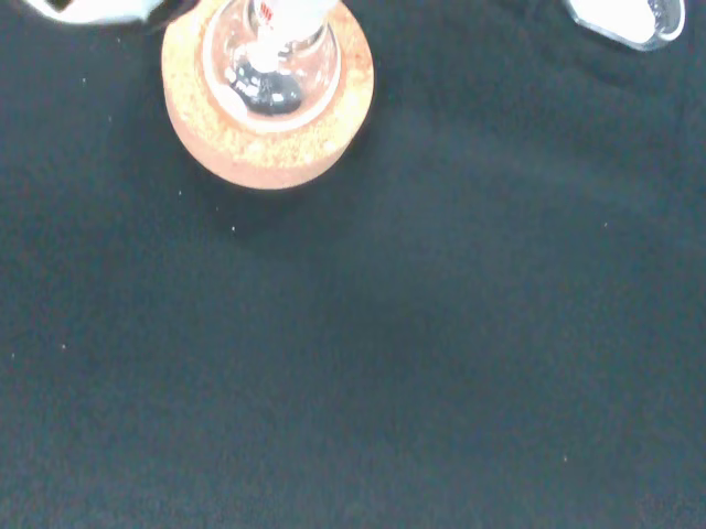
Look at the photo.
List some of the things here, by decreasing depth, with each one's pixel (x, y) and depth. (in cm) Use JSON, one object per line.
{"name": "round cork ring", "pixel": [239, 155], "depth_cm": 24.8}
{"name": "clear glass flask", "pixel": [270, 65], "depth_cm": 23.8}

